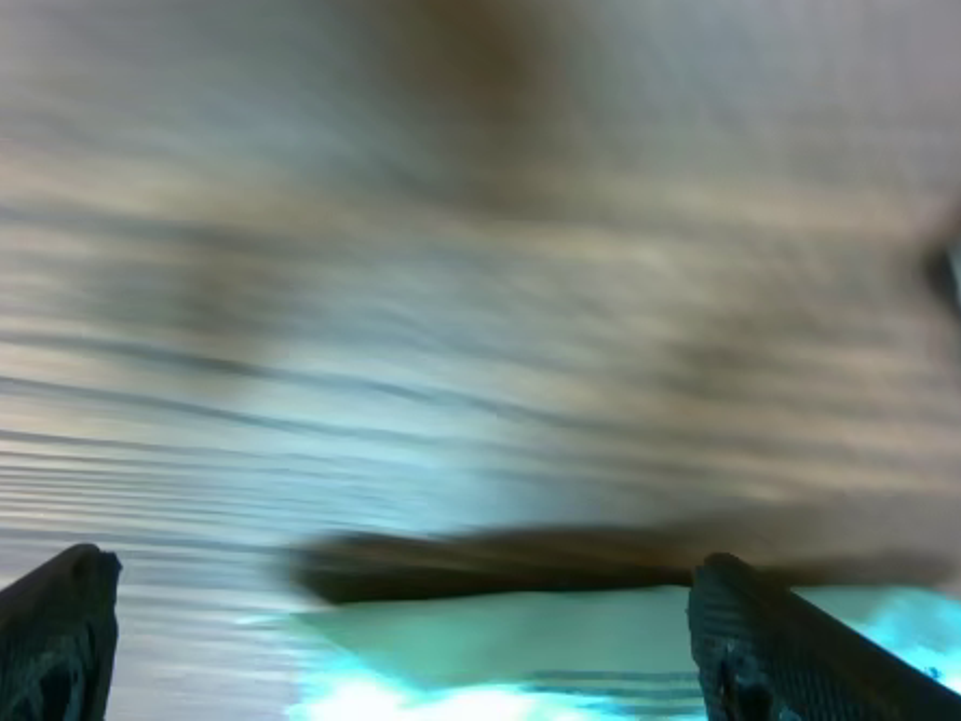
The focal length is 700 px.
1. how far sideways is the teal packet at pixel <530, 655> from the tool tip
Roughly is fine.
right: 2 centimeters
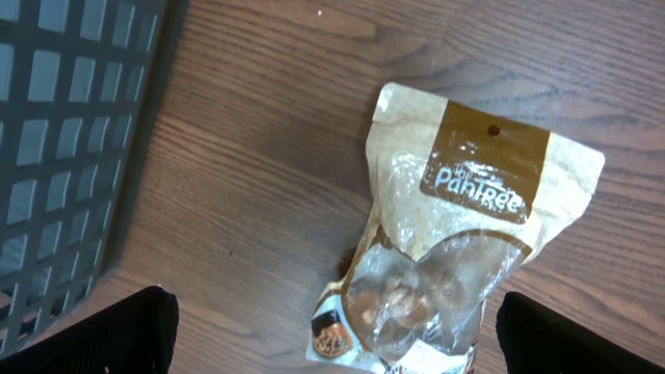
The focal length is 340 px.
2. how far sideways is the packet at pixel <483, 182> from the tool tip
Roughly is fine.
right: 9 centimeters
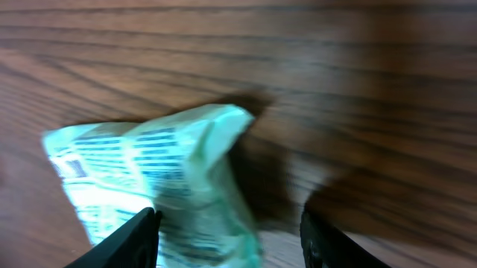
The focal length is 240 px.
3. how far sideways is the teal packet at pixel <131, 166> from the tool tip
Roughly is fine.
left: 4 centimeters
